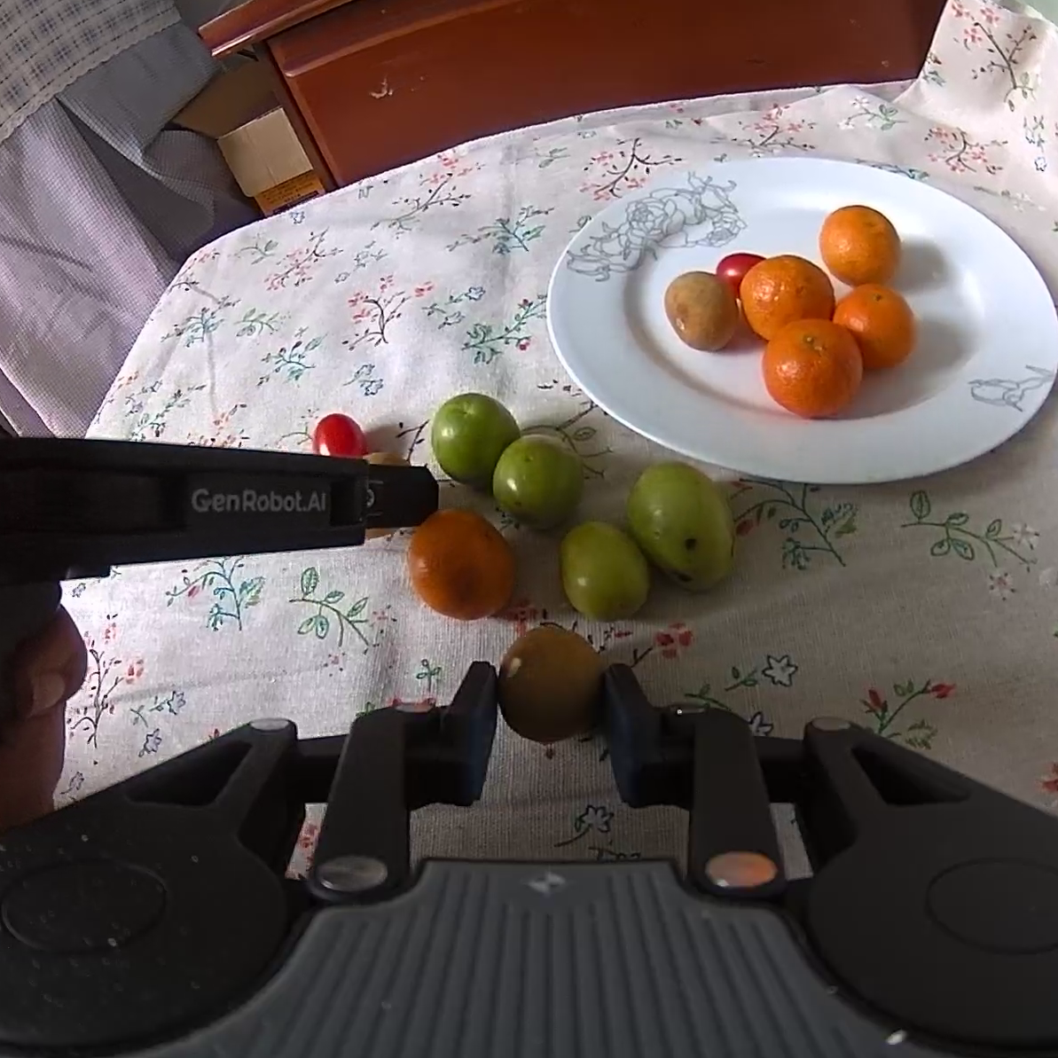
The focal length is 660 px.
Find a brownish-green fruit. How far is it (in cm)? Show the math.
Pixel: (551, 677)
Edges: (538, 741), (560, 627)
Apparent size = √((560 − 538)² + (741 − 627)²) = 116 px
True size ≈ 2.5 cm
Distance = focal length × true size / apparent size = 660 × 2.5 / 116 = 14.2 cm
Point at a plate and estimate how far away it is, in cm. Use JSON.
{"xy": [582, 318], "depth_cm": 24.4}
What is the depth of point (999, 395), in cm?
17.7
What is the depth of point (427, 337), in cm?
28.2
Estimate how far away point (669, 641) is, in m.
0.177
